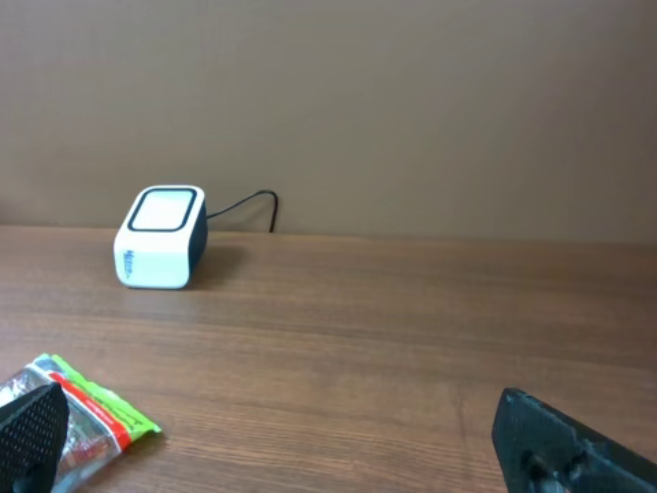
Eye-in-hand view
(1) Quick one: depth of the white barcode scanner, in inches?
Solution: 19.6 inches.
(2) Would the white barcode scanner make it through a 3 inches-wide passage? Return a boolean.
Solution: False
